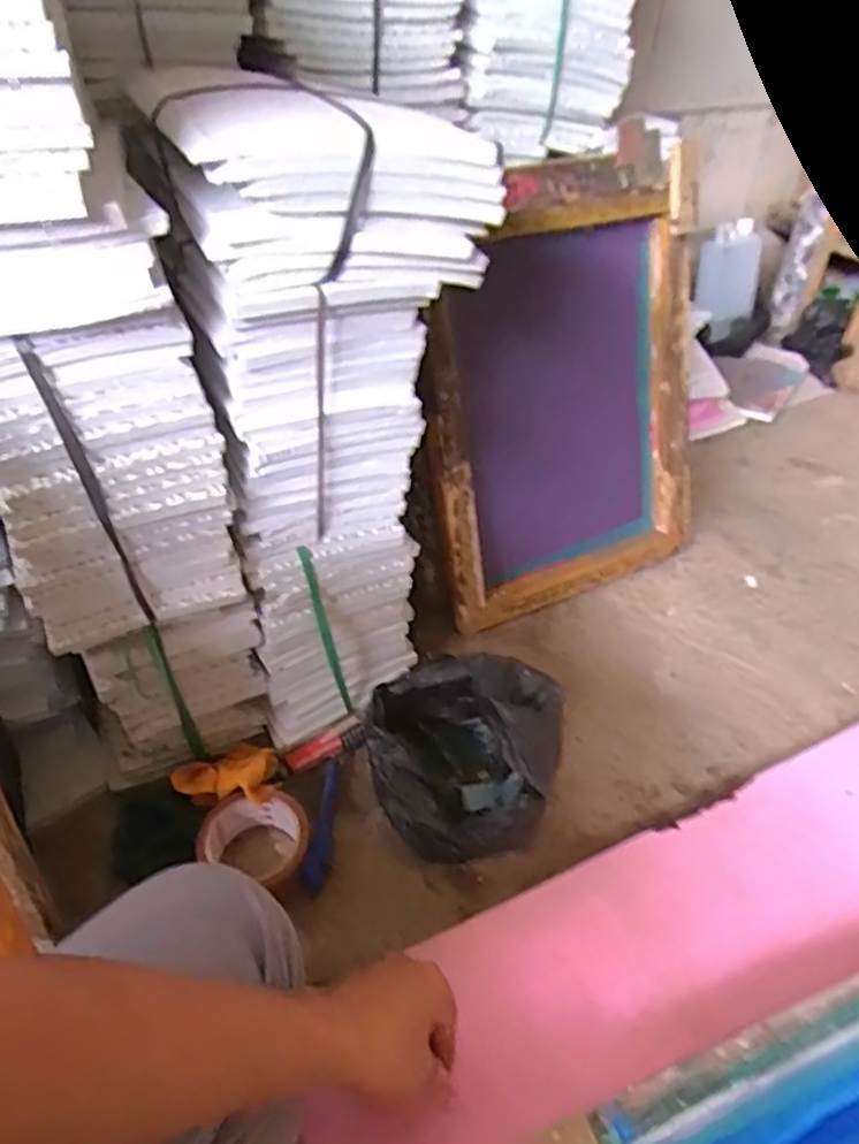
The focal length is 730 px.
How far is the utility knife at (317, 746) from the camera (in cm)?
77.0
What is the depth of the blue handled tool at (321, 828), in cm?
72.6
